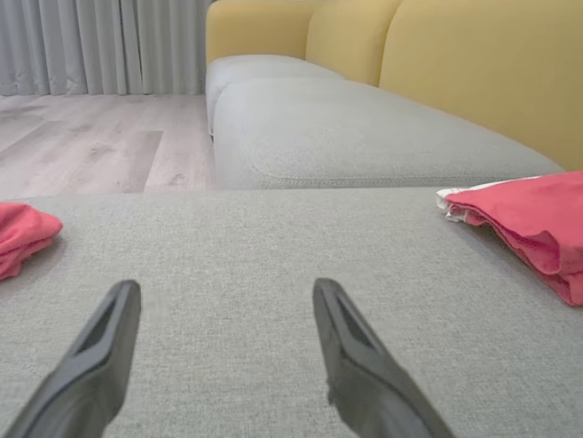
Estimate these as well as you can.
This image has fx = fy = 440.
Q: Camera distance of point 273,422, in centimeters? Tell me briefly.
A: Along the camera's viewing axis, point 273,422 is 19.6cm out.
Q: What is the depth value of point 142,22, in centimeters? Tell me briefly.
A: Seen from the camera, point 142,22 lies at a depth of 342.1cm.
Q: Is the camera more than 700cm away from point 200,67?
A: No
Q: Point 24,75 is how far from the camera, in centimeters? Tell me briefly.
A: Along the camera's viewing axis, point 24,75 is 335.7cm out.
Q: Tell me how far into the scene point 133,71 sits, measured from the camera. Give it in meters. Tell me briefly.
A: Point 133,71 is at a depth of 3.539m.
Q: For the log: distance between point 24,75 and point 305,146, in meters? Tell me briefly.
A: Between point 24,75 and point 305,146, the distance is 3.578m.
